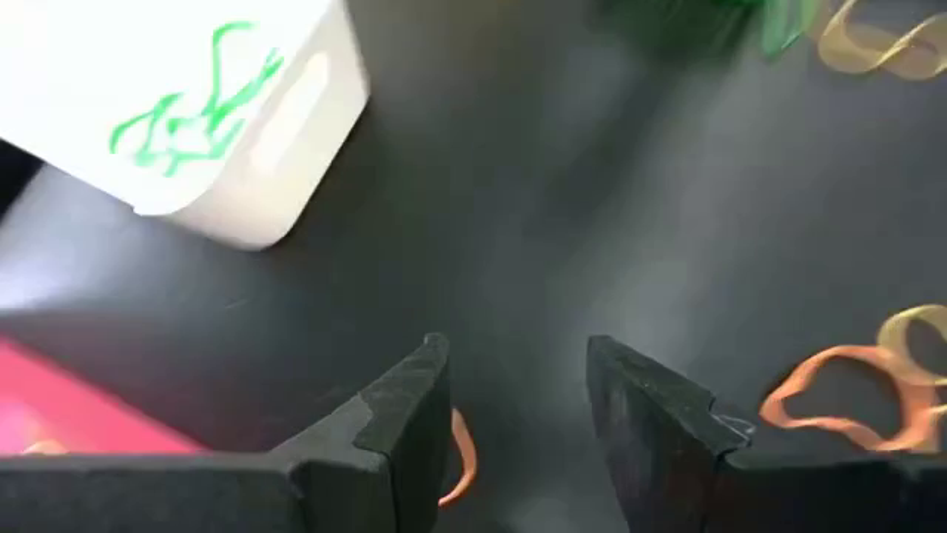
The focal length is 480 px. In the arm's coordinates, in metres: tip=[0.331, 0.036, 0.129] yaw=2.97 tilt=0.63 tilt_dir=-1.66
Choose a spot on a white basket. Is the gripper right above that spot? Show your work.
White basket: at (99, 57)
Going straight down, the gripper lands at: (514, 383)
Error right in the picture ≈ -0.245 m
Error up in the picture ≈ 0.189 m
Picture right, in the arm's axes = (cos(yaw), sin(yaw)) = (cos(2.97), sin(2.97)) = (-0.985, 0.171)
Picture up, in the arm's axes = (-sin(yaw), cos(yaw)) = (-0.171, -0.985)
Move = error right × picture right + error up × picture up = -0.245 × (-0.985, 0.171) + 0.189 × (-0.171, -0.985) = (0.209, -0.228) m
New position = tip + move = (0.331, 0.036) + (0.209, -0.228) = (0.540, -0.192) m
Length of the move = √(0.209² + (-0.228)²) = 0.309 m
Lined up (within 0.02 m)? 0.309 ≥ 0.02, so no
